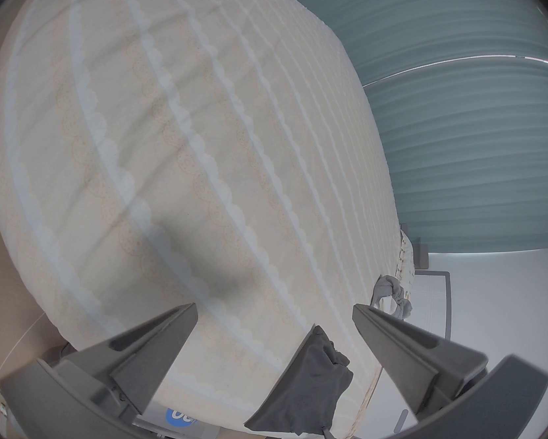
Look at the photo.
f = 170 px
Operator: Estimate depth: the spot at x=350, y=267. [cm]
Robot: 38.8 cm
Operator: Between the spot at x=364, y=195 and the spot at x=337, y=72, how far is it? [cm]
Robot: 49.0 cm
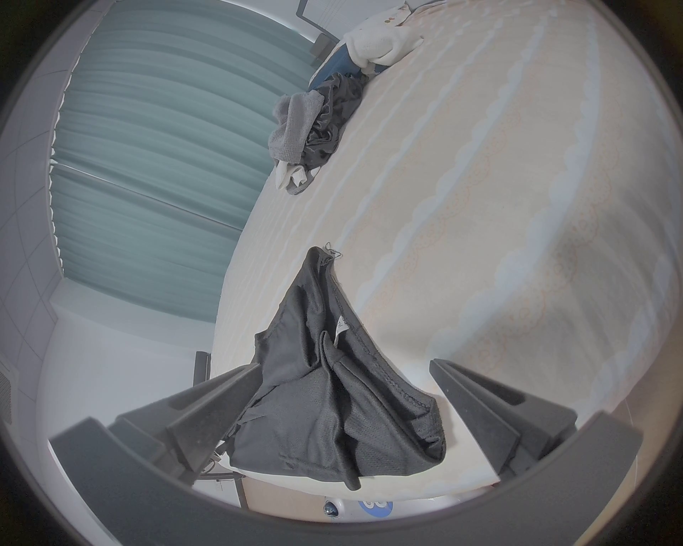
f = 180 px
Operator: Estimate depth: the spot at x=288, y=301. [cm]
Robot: 22.6 cm
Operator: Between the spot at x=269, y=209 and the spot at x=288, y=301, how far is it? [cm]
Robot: 52.8 cm
